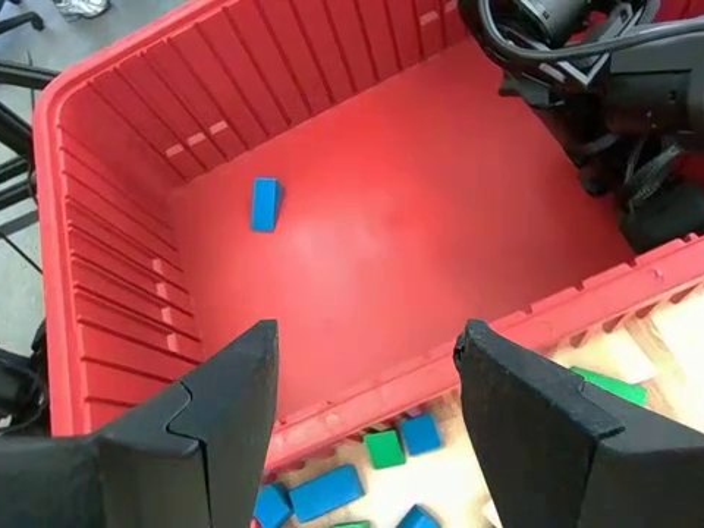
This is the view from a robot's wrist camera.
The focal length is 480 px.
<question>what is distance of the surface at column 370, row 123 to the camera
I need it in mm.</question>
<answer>602 millimeters.</answer>
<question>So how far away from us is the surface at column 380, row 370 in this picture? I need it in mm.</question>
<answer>480 millimeters.</answer>
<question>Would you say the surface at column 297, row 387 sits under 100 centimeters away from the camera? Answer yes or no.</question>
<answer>Yes.</answer>
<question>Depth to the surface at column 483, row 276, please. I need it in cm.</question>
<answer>49.2 centimeters.</answer>
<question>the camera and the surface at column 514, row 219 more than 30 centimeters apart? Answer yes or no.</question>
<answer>Yes.</answer>
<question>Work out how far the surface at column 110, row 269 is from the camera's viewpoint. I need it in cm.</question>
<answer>44.0 centimeters.</answer>
